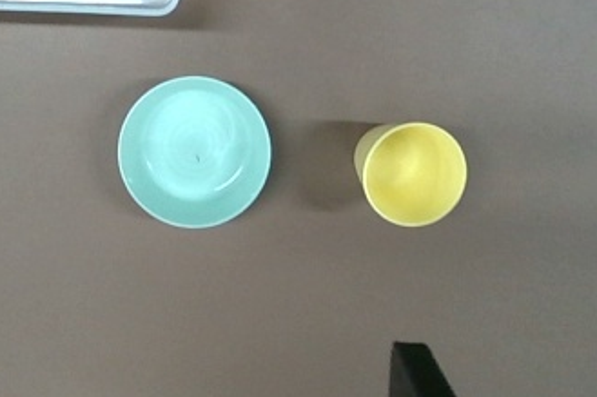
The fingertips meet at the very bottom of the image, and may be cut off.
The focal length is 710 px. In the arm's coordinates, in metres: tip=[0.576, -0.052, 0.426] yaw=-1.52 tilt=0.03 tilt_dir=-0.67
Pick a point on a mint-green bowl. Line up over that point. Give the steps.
Mint-green bowl: pixel (195, 138)
Where the gripper would land: (206, 159)
Error right in the image ≈ -0.008 m
Error up in the image ≈ 0.017 m
Image right, in the arm's axes = (cos(yaw), sin(yaw)) = (cos(-1.52), sin(-1.52)) = (0.051, -0.999)
Image up, in the arm's axes = (-sin(yaw), cos(yaw)) = (0.999, 0.051)
Move = error right × image right + error up × image up = -0.008 × (0.051, -0.999) + 0.017 × (0.999, 0.051) = (0.017, 0.009) m
Target = tip + move = (0.576, -0.052) + (0.017, 0.009) = (0.593, -0.043) m
Length of the move = √(0.017² + 0.009²) = 0.019 m
Lined up to begin with (within 0.02 m)? 0.019 < 0.02, so yes
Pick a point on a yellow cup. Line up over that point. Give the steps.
Yellow cup: pixel (409, 164)
Where the gripper would land: (206, 159)
Error right in the image ≈ 0.169 m
Error up in the image ≈ -0.007 m
Image right, in the arm's axes = (cos(yaw), sin(yaw)) = (cos(-1.52), sin(-1.52)) = (0.051, -0.999)
Image up, in the arm's axes = (-sin(yaw), cos(yaw)) = (0.999, 0.051)
Move = error right × image right + error up × image up = 0.169 × (0.051, -0.999) + (-0.007) × (0.999, 0.051) = (0.002, -0.169) m
Target = tip + move = (0.576, -0.052) + (0.002, -0.169) = (0.578, -0.221) m
Length of the move = √(0.002² + (-0.169)²) = 0.169 m
Lined up to begin with (within 0.02 m)? 0.169 ≥ 0.02, so no
